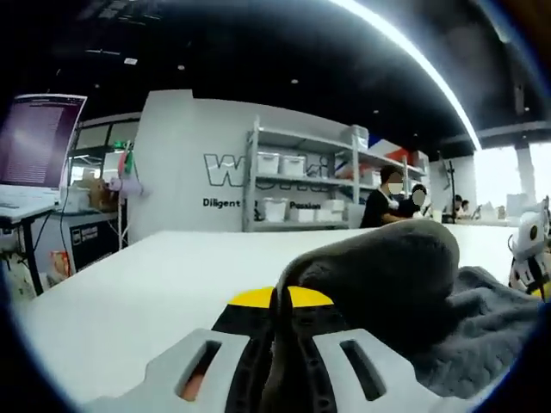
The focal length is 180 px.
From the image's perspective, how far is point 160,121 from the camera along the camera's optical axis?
1.996 metres

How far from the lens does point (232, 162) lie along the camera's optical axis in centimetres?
259.7

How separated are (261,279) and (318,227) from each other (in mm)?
2581

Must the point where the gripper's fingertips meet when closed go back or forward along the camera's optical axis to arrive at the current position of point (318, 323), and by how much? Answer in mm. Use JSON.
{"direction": "back", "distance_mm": 53}

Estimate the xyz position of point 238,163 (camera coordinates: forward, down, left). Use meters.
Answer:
(2.623, -0.630, 0.607)

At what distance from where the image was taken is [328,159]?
3152mm

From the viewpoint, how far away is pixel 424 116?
2.542 meters

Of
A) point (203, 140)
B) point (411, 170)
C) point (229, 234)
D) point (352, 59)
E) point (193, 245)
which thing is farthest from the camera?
point (411, 170)

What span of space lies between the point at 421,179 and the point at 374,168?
6.245 ft

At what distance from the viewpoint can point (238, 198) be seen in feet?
8.588

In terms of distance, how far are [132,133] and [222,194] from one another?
87.19 inches

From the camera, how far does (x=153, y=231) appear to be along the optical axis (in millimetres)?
2003

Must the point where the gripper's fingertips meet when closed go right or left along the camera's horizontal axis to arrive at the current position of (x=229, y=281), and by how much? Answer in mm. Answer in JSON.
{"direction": "left", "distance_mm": 87}

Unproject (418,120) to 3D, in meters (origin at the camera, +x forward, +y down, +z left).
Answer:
(2.713, -1.842, -2.987)

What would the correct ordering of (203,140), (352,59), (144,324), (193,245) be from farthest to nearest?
(203,140) > (352,59) > (193,245) > (144,324)

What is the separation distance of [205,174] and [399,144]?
4.704 meters

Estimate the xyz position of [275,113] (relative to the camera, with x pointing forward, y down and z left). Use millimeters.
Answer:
(2850, -1597, 51)

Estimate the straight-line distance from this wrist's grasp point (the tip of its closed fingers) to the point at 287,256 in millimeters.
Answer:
381

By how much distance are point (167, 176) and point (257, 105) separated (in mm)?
1851

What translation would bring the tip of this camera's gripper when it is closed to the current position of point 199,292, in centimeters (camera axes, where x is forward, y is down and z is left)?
(12.3, 8.6, 12.4)

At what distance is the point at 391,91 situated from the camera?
213.4 centimetres

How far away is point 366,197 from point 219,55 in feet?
11.466

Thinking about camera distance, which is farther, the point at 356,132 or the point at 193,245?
the point at 356,132

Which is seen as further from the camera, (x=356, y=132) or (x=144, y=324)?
(x=356, y=132)

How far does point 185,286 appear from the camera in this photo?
260 mm

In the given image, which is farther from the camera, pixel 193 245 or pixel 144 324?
pixel 193 245

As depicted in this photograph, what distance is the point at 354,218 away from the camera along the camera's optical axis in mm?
2032
